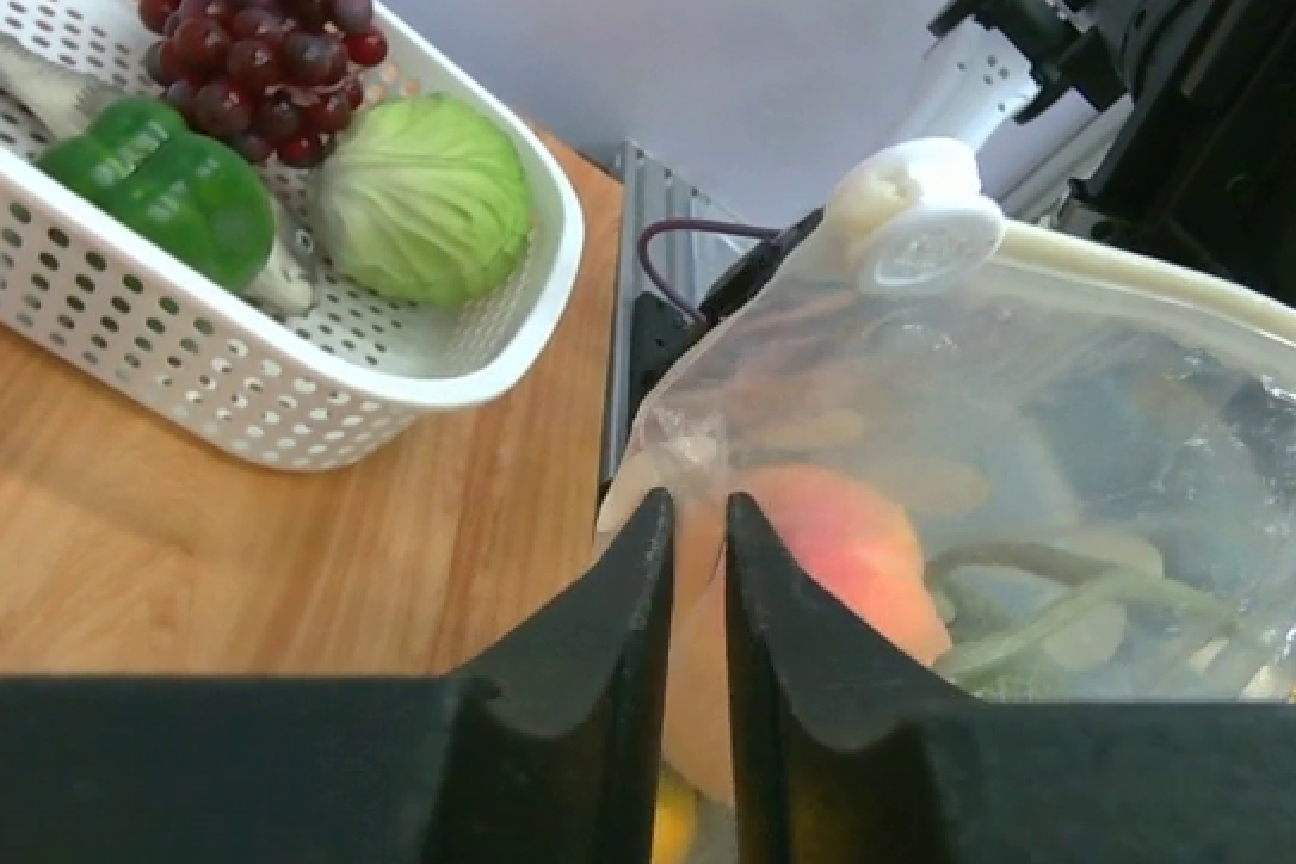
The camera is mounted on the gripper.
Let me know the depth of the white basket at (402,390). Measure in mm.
It's 302 millimeters away.
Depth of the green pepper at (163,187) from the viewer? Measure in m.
Roughly 0.276 meters.
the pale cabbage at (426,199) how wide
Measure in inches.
About 3.6 inches across.
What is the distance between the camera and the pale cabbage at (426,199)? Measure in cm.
That's 39.5 centimeters.
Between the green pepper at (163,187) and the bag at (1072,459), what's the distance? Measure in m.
Close to 0.265 meters.
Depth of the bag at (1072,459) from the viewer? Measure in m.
Close to 0.146 meters.
